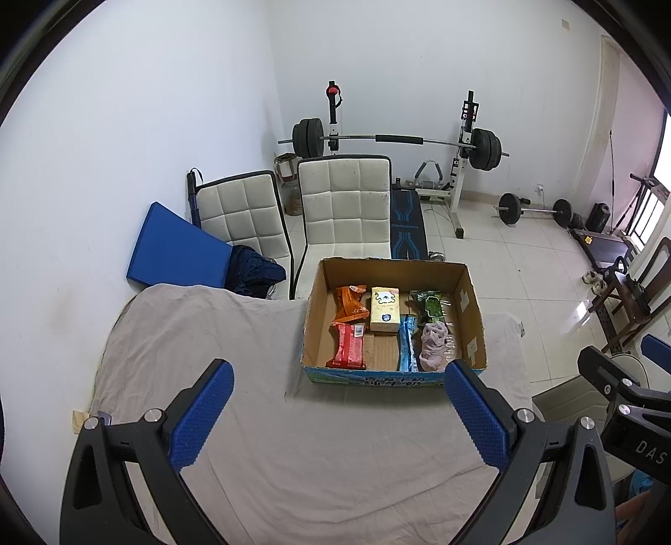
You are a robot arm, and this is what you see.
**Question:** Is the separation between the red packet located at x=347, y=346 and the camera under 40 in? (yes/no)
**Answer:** yes

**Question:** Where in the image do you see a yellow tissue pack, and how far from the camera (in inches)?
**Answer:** x=384, y=309, 22 in

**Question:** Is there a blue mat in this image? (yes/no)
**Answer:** yes

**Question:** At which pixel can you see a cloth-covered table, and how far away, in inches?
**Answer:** x=273, y=441, 17 in

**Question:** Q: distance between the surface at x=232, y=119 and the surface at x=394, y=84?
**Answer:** 48 in

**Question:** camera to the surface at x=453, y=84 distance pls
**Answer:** 54 in

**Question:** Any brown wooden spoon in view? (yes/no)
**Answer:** no

